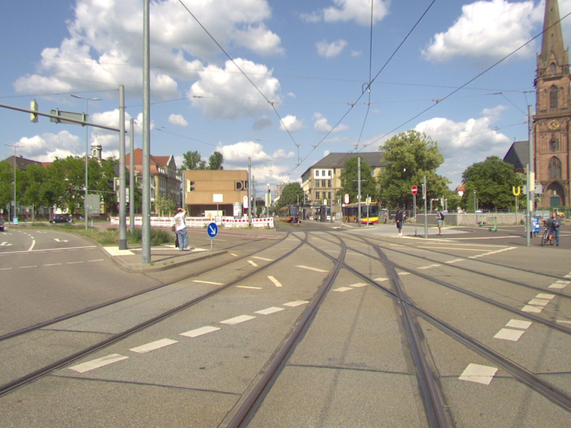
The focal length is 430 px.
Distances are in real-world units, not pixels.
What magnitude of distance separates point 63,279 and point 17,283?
101 centimetres

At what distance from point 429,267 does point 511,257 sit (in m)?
4.94

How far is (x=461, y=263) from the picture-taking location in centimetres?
1335

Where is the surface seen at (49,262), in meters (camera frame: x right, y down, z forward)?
(-8.66, 1.75, 15.60)

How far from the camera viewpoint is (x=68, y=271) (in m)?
12.9

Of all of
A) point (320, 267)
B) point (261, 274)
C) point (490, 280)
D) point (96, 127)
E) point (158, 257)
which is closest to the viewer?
point (490, 280)

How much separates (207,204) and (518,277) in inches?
2075

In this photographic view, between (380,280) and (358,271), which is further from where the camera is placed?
(358,271)

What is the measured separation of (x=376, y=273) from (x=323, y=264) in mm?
2431

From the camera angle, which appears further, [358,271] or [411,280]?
[358,271]

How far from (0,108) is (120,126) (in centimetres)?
453

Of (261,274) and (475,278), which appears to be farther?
(261,274)

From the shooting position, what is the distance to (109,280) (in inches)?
410

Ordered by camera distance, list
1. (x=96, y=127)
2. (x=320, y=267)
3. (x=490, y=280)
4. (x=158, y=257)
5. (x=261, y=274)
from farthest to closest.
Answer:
(x=96, y=127), (x=158, y=257), (x=320, y=267), (x=261, y=274), (x=490, y=280)

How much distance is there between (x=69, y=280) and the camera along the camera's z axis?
35.9 ft

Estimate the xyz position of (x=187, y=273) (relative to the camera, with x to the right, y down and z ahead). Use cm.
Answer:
(-261, 155, 1135)

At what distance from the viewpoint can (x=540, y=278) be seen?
10038 mm

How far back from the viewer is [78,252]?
19.8 metres

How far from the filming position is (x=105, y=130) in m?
18.8

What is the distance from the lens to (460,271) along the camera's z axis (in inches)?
447

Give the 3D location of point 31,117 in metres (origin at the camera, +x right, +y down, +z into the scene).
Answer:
(-10.33, -3.82, 17.19)

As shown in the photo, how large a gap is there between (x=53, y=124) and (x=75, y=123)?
0.84 m

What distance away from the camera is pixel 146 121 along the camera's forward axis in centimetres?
1249
